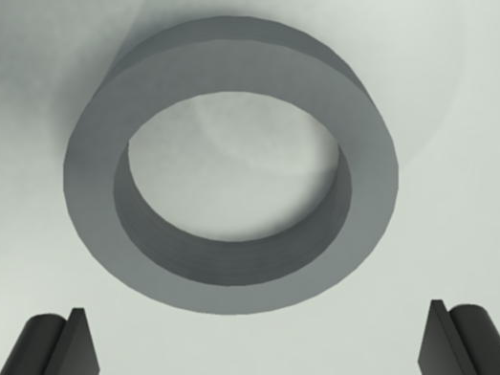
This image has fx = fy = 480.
Q1. Test item: indicate whether pixel (x=474, y=180) is located left or right of the gripper.
A1. Right.

Q2. I want to know how far the roll of tape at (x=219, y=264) is from the camera. Round it.
A2. 18 cm.

Q3. Does the roll of tape appear on the right-hand side relative to the gripper? Yes or no?
A3. No.

